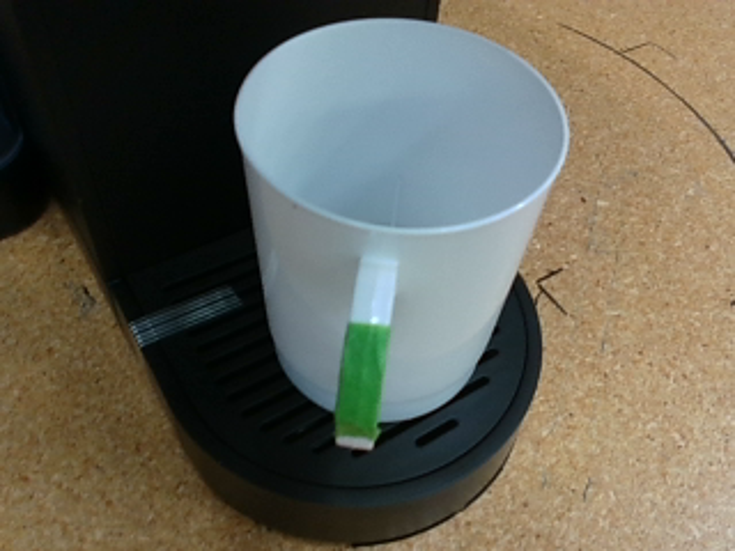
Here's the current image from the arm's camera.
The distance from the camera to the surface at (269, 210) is 145 mm.
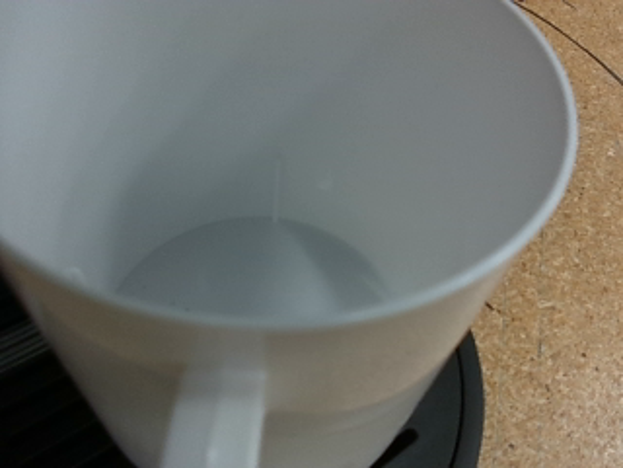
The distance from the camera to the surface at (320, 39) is 110 mm.
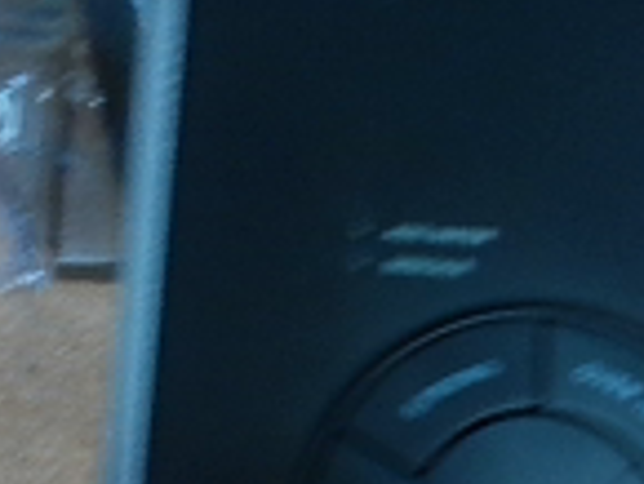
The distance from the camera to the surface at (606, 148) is 201 mm.
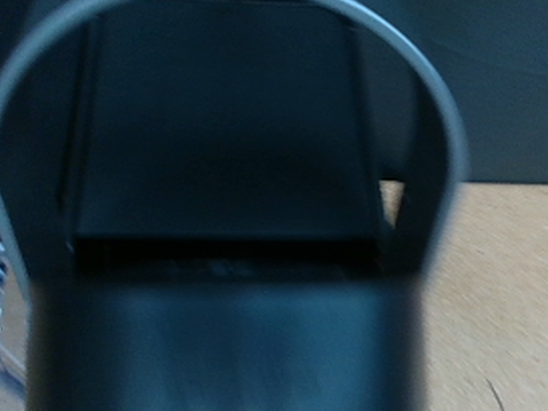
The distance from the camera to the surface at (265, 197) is 233 mm.
